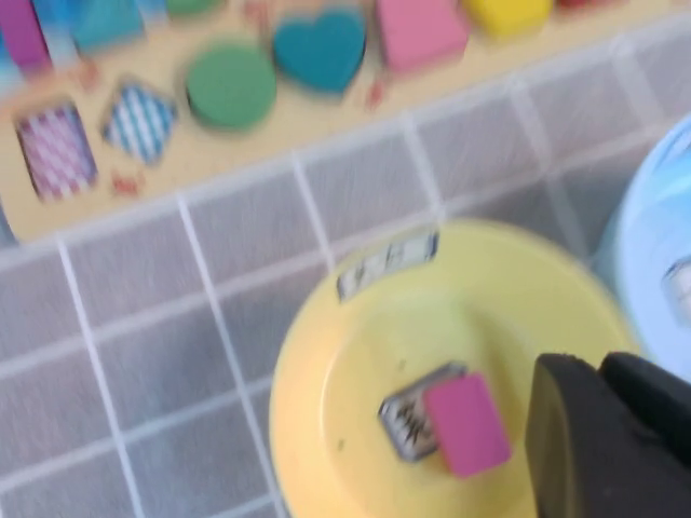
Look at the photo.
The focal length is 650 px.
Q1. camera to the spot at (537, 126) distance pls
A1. Depth: 0.267 m.

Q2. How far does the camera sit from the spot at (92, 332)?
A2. That's 0.247 m.

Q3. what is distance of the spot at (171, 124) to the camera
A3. 0.255 m, roughly.

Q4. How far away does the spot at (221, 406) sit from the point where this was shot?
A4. Somewhere near 0.244 m.

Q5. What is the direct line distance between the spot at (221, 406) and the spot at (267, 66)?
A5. That's roughly 0.129 m.

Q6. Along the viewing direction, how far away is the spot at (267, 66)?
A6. I'd estimate 0.251 m.

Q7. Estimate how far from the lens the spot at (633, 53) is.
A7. Roughly 0.273 m from the viewpoint.

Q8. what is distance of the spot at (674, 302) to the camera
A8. The camera is 0.255 m from the spot at (674, 302).

